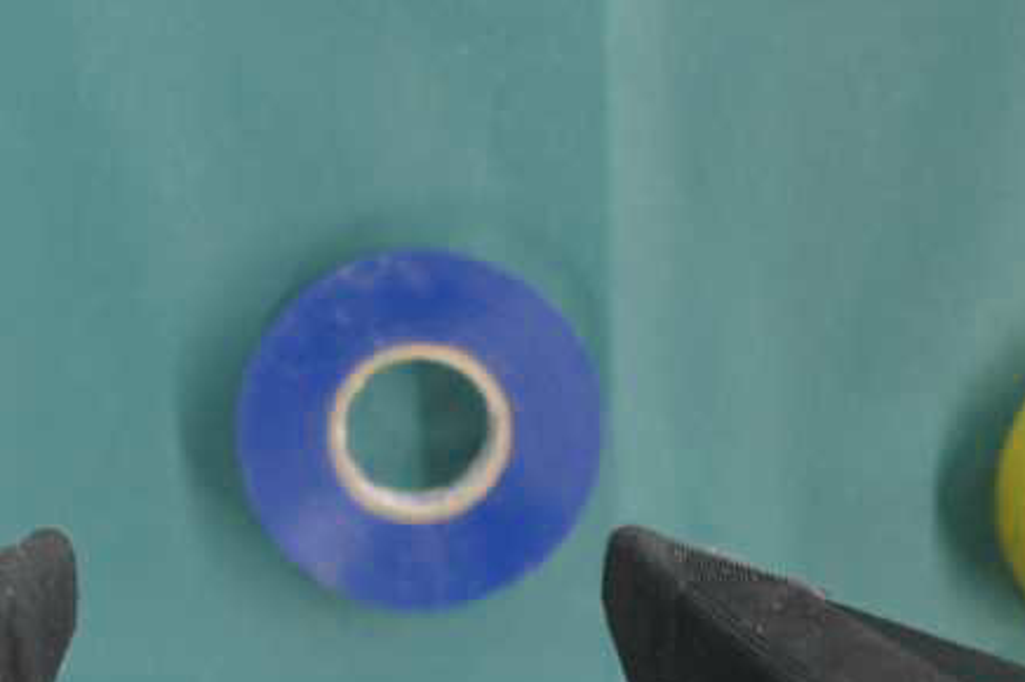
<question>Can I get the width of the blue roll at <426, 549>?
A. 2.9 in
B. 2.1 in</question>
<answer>A</answer>
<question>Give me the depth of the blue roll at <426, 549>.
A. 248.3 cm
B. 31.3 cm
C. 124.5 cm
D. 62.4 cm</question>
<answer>B</answer>
